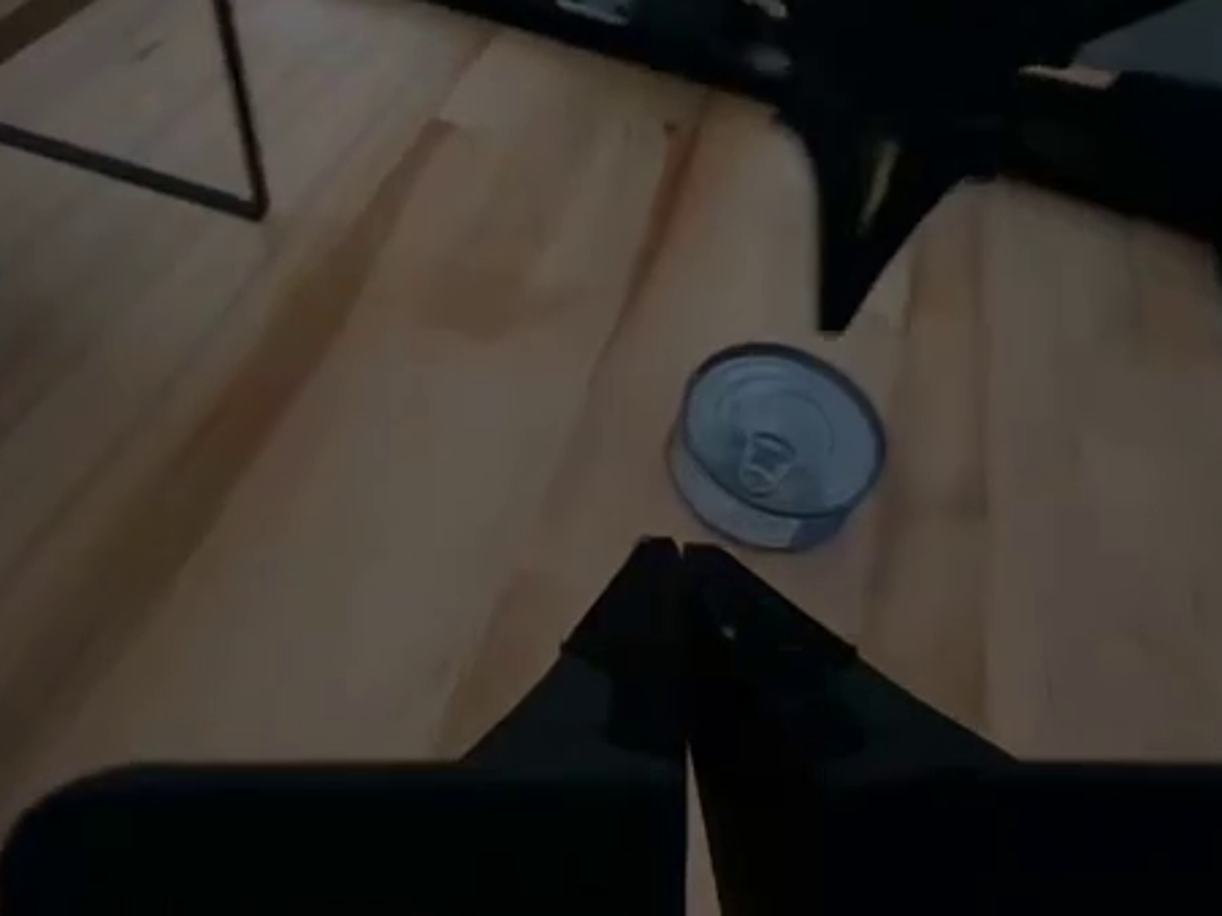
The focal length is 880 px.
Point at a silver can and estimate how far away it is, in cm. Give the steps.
Pixel: (778, 429)
Edge pixels: (684, 403), (865, 494)
Apparent size = √((865 − 684)² + (494 − 403)²) = 203 px
Real size ≈ 7.8 cm
Depth = focal length × real size ÷ apparent size = 880 × 7.8 ÷ 203 = 33.8 cm
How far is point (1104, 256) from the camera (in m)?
0.515
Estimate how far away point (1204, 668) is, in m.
0.351
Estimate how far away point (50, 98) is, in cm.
44.7
